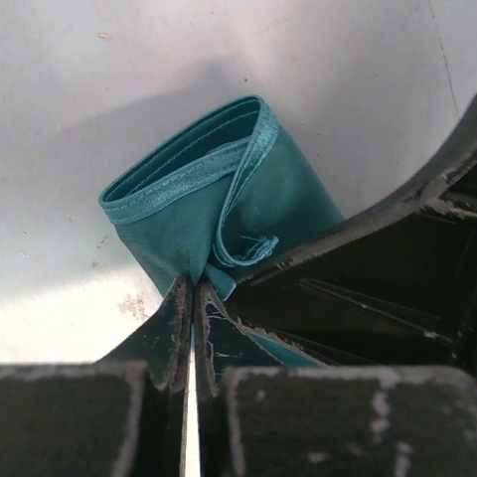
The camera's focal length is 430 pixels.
Query: Can you confirm the jaws are lined up with the cloth at (220, 203) to within 3.8 cm? Reply YES or NO.
Result: YES
Query: How far away does the cloth at (220, 203) sit from the point where this was shot?
Result: ~14.4 cm
